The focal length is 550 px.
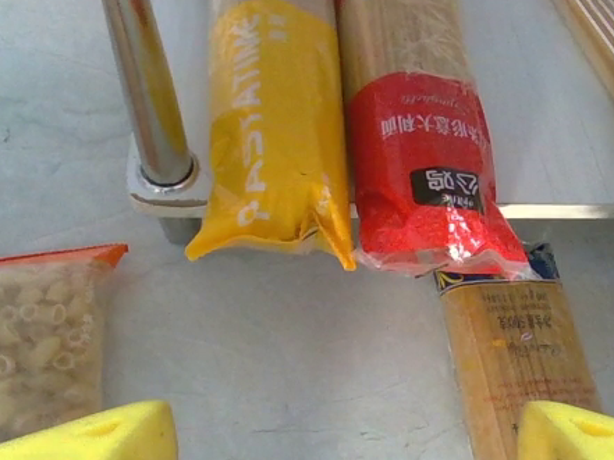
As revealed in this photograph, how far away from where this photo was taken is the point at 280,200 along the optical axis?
9.24 inches

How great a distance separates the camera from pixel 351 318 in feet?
1.06

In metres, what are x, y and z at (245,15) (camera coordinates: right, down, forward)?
(-0.032, -0.114, 0.292)

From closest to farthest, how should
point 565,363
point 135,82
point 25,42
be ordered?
point 135,82
point 565,363
point 25,42

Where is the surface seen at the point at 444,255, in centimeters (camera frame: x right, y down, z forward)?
(6.2, 1.1, 24.2)

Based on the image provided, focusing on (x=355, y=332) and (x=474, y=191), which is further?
(x=355, y=332)

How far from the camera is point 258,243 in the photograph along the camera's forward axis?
24.9 centimetres

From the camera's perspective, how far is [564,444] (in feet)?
0.24

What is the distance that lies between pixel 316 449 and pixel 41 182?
0.766 feet

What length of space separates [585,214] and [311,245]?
0.552 ft

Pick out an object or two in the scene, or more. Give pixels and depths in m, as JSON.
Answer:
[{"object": "tan pasta box", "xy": [518, 363], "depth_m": 0.288}, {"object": "steel shelf leg", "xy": [135, 43], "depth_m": 0.202}]

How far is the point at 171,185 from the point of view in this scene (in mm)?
277

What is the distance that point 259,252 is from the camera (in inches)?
13.36

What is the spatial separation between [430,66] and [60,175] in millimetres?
238

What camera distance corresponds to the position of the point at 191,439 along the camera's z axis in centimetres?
28.4

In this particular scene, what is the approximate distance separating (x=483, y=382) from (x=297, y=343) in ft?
0.34

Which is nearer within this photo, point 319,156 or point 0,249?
point 319,156

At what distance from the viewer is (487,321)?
11.76 inches
